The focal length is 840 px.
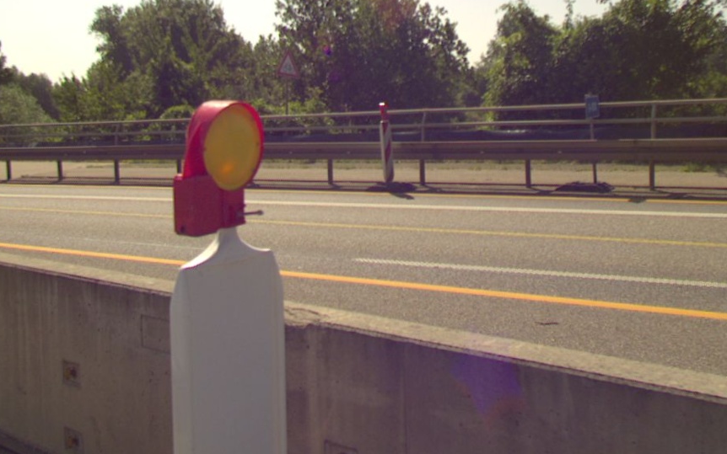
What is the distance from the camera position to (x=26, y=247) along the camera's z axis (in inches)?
432

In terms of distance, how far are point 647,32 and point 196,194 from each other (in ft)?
32.3

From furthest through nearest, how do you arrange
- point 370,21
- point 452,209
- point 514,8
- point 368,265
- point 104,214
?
1. point 370,21
2. point 514,8
3. point 104,214
4. point 452,209
5. point 368,265

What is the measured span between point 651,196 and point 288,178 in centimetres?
871

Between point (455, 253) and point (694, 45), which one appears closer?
point (455, 253)

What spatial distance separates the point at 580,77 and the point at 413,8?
47.5ft

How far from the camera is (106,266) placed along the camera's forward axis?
9153 mm

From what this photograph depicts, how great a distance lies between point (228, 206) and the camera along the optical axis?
1504 centimetres

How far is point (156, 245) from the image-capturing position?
10687 millimetres

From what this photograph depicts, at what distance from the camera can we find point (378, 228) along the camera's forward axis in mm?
11495

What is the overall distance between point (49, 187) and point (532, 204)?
13155 mm

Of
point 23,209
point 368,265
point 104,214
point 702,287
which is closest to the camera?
point 702,287

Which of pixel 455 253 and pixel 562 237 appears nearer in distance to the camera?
pixel 455 253

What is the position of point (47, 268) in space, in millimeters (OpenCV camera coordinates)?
(-3461, 438, 9234)

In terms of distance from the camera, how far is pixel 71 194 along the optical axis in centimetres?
1952

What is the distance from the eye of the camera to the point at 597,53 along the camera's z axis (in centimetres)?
1784

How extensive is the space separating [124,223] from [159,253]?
3.48 meters

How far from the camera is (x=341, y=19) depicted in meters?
27.3

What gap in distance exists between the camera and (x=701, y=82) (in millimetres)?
17112

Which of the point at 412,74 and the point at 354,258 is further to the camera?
the point at 412,74

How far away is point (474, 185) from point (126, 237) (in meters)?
7.04

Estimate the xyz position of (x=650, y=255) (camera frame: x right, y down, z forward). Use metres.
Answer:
(2.81, 0.26, 8.41)

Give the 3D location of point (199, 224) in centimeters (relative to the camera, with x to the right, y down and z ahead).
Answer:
(-247, -5, 1266)
